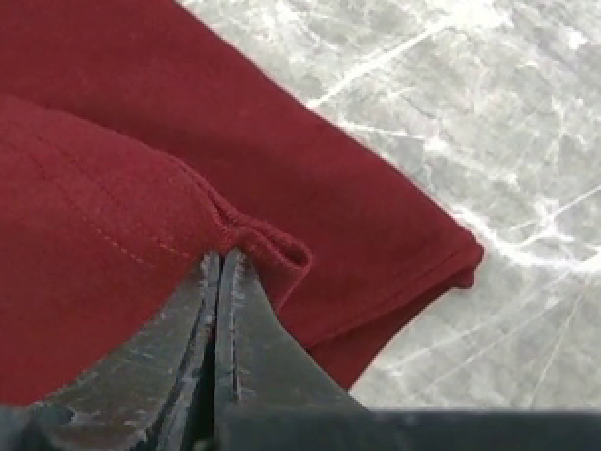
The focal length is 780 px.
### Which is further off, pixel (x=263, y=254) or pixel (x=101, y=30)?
pixel (x=101, y=30)

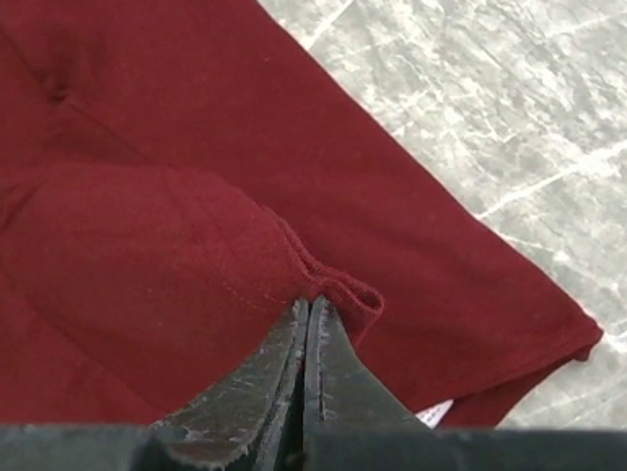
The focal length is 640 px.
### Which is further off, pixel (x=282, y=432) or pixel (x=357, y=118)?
pixel (x=357, y=118)

